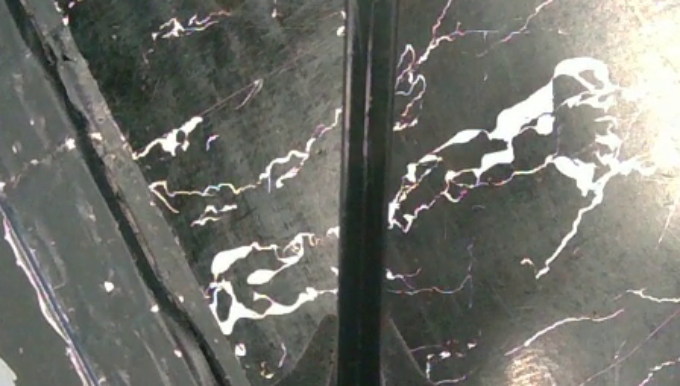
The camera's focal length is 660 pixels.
dist the spot at (x=164, y=219) to the table at (x=662, y=177)?
about 23.4 centimeters

Checking: how far is the spot at (x=122, y=172) from my camera right now?
about 34.5 centimeters

Roughly how far is the spot at (x=181, y=139) from the spot at (x=122, y=172) in the actual scene?
about 4.3 centimeters

Looking at this photo, what's the depth of the table at (x=662, y=177)?
about 25.4 centimeters

Which has the larger depth value, the spot at (x=422, y=6) or the spot at (x=181, y=139)?
the spot at (x=181, y=139)

Going by depth from the camera, is the spot at (x=481, y=356) the nearer one relative to the spot at (x=64, y=272)? (Y/N)
Y

For the log: distance between the spot at (x=481, y=356) and the spot at (x=64, y=272)?
about 23.1 centimeters

